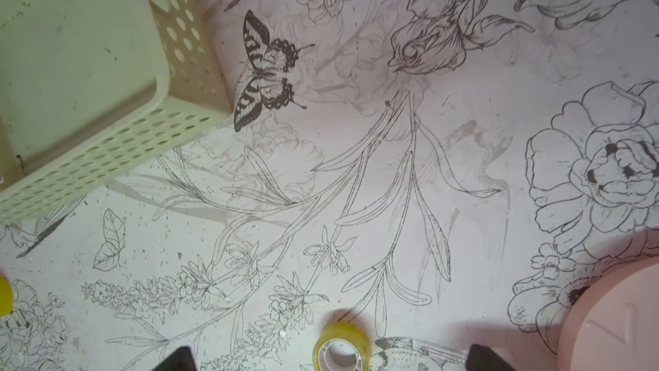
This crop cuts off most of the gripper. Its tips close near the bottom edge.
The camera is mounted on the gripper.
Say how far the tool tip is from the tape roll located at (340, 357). 161mm.
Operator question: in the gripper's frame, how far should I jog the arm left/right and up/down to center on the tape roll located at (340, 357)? Right: 6mm, down: 128mm.
